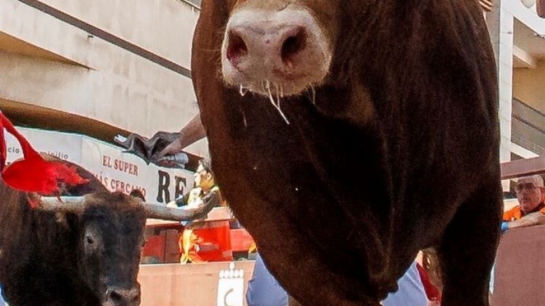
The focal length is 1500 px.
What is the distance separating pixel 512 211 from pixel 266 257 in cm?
555

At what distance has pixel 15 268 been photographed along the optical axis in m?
10.5

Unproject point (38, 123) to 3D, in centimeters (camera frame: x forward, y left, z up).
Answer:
(2411, 377, 48)

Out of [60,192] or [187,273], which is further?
[187,273]

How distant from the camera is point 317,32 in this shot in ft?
12.2

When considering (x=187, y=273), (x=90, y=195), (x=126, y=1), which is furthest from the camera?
(x=126, y=1)

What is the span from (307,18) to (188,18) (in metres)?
23.0

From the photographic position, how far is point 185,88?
26418mm

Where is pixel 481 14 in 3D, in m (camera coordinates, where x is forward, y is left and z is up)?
(5.41, -0.75, 0.50)

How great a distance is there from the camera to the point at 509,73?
39559 millimetres

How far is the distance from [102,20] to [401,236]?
19828 millimetres

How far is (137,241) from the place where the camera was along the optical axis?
10228 mm

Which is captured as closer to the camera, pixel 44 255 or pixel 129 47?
pixel 44 255

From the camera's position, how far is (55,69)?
23345 millimetres

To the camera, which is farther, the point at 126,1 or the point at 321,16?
the point at 126,1

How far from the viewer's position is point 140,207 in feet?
34.2

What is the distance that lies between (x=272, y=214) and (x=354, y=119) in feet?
1.53

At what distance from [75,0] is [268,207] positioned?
62.8 feet

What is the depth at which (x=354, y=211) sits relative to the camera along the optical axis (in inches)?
181

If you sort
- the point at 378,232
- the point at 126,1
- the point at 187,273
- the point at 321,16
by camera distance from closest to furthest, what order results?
1. the point at 321,16
2. the point at 378,232
3. the point at 187,273
4. the point at 126,1

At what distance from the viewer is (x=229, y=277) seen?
12.7 metres

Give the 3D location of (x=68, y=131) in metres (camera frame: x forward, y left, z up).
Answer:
(24.44, 3.33, 0.35)

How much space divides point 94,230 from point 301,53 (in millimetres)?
6636
